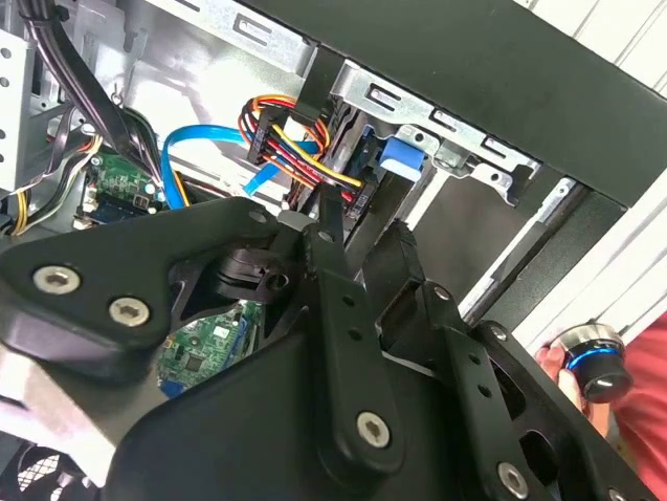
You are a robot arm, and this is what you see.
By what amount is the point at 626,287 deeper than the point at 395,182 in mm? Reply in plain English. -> 224 mm, approximately.
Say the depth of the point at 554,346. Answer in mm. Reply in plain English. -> Looks like 427 mm.
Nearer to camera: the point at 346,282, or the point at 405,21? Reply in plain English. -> Going with the point at 346,282.
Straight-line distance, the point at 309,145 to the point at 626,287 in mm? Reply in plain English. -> Around 358 mm.
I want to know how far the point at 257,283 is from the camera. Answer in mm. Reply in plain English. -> Somewhere near 106 mm.
